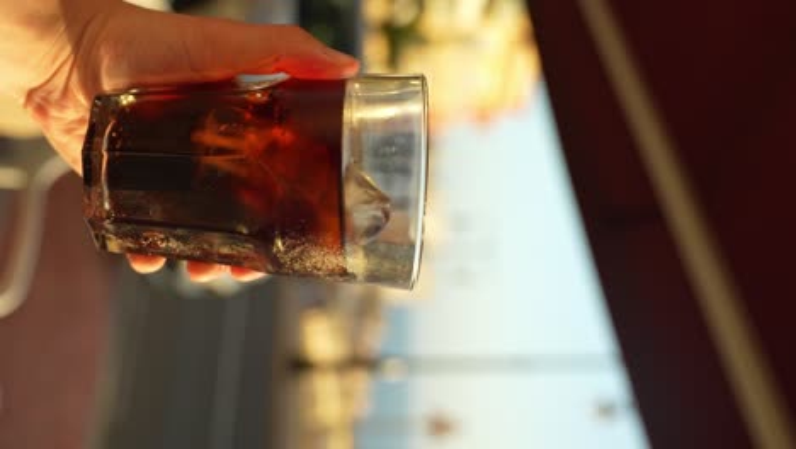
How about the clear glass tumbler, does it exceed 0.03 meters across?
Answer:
yes
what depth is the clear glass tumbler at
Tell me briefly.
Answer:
Roughly 0.367 meters.
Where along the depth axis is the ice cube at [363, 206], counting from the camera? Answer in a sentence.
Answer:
I'd say 0.367 meters.
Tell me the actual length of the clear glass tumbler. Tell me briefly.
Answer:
Roughly 0.124 meters.
